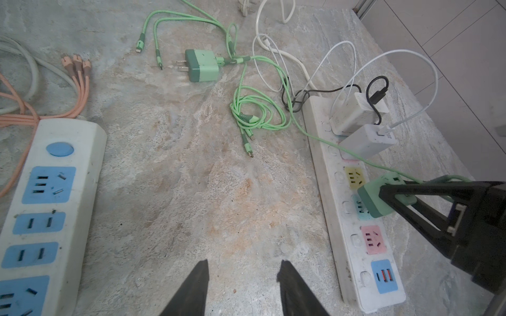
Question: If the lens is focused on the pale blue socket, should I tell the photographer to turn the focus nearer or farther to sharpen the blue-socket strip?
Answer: Nearer

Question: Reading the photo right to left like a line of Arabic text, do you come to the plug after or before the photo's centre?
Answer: Before

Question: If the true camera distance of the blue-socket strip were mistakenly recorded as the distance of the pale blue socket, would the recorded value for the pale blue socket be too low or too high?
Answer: Too low

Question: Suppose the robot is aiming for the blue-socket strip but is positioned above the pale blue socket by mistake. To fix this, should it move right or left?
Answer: Left

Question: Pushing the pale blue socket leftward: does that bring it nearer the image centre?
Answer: Yes

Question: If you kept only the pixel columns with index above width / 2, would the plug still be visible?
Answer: Yes

